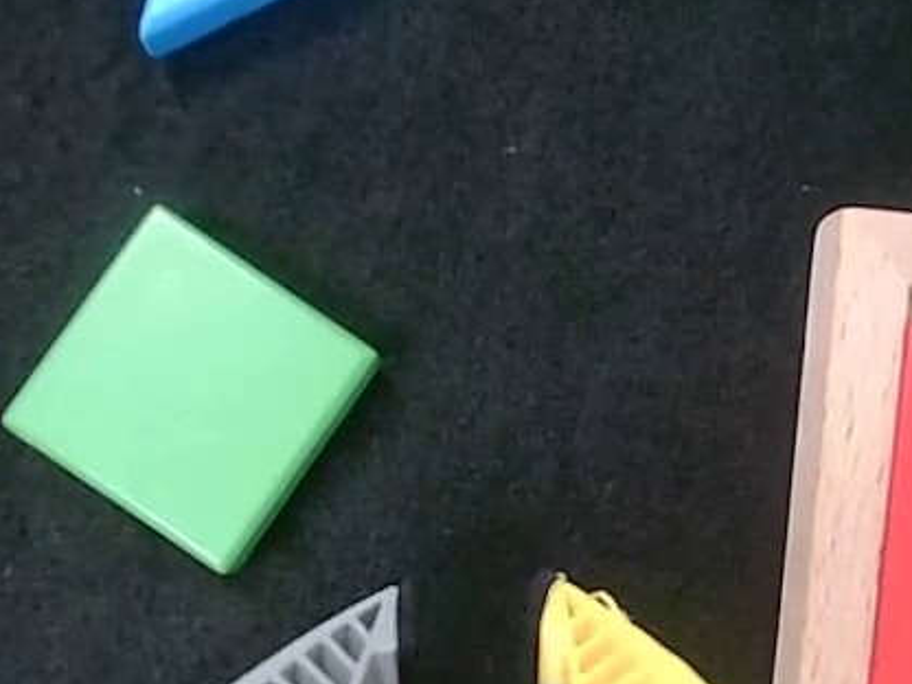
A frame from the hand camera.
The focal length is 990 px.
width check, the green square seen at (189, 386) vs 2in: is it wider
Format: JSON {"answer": false}
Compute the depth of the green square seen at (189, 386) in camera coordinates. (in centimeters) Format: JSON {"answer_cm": 12.7}
